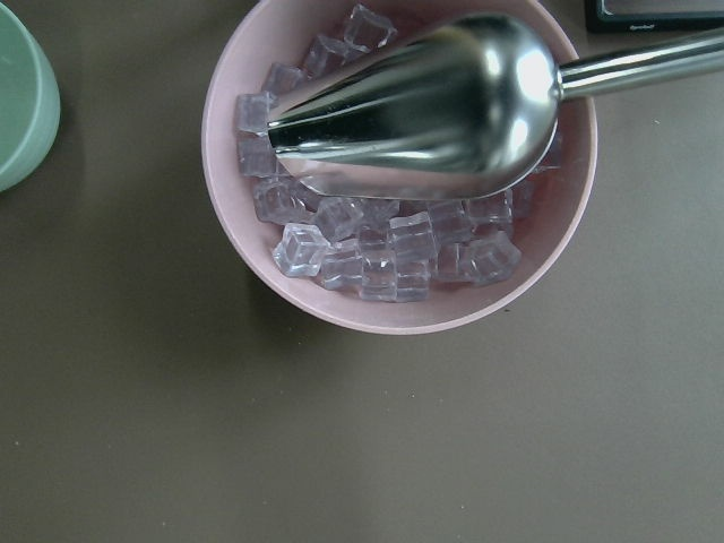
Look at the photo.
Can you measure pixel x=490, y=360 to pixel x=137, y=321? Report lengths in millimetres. Roughly 243 mm.
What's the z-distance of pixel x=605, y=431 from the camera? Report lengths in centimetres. Roughly 34.6 cm.
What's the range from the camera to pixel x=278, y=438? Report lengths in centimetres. Roughly 35.4 cm.
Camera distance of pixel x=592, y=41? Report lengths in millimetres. Roughly 360 mm.
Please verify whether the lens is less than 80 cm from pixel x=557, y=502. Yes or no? Yes.
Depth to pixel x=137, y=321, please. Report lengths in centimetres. Roughly 36.1 cm.
